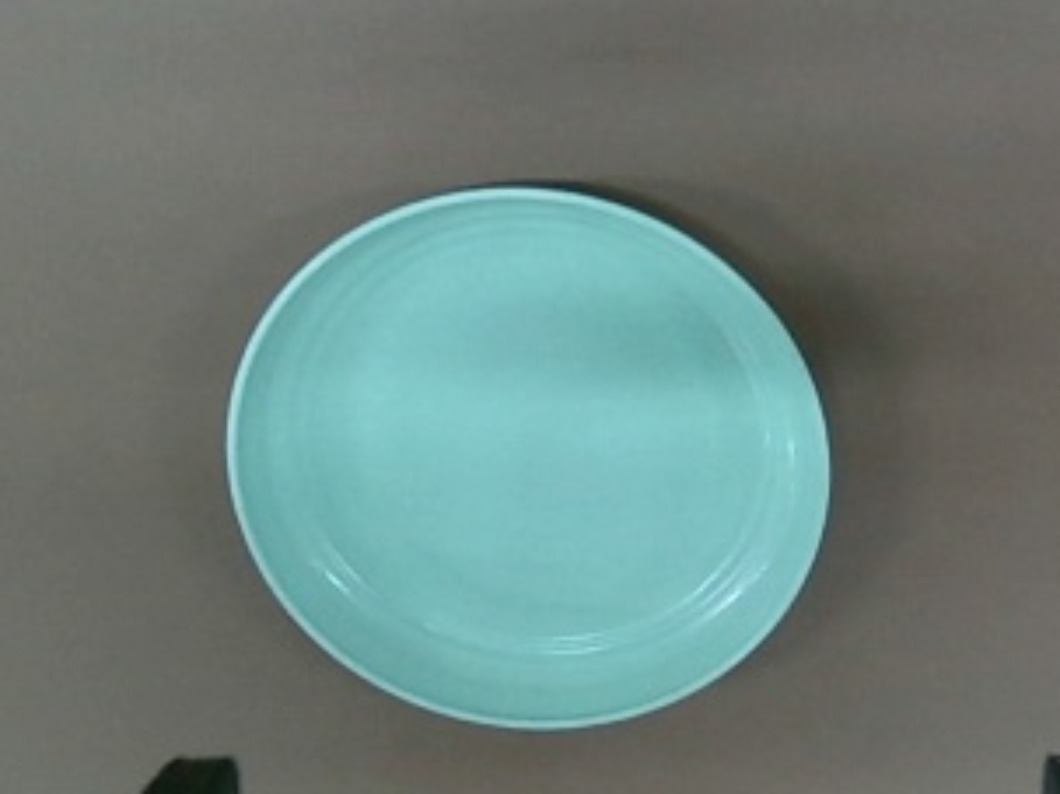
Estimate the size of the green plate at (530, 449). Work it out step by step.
True size ≈ 19.7 cm
Edge pixels: (229, 458), (827, 458)
Apparent size = 827 - 229 = 598 px
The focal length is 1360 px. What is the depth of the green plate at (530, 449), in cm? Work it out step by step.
Distance = focal length * true size / apparent size = 1360 * 19.7 / 598 = 44.8 cm
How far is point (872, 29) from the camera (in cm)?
42.6
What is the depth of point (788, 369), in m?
0.439
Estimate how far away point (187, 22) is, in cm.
42.4
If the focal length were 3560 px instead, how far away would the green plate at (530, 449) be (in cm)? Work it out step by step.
Distance = focal length * true size / apparent size = 3560 * 19.7 / 598 = 117.3 cm
